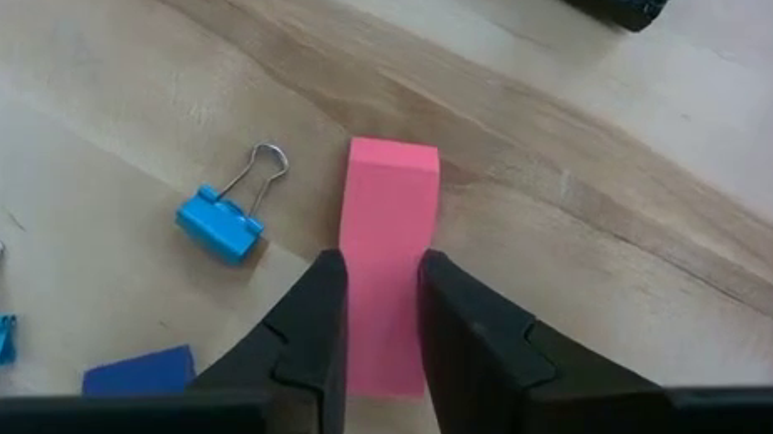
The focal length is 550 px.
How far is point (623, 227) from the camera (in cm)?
11.8
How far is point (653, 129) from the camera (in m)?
0.12
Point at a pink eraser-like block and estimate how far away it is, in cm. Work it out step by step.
Position in the image: (388, 261)
Endpoints: (375, 396), (394, 143)
Span in the image = √((394 − 375)² + (396 − 143)²) = 254 px
Physical span ≈ 5.0 cm
Distance from the camera = focal length × physical span / span in the image = 550 × 5.0 / 254 = 10.8 cm
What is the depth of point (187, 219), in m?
0.10
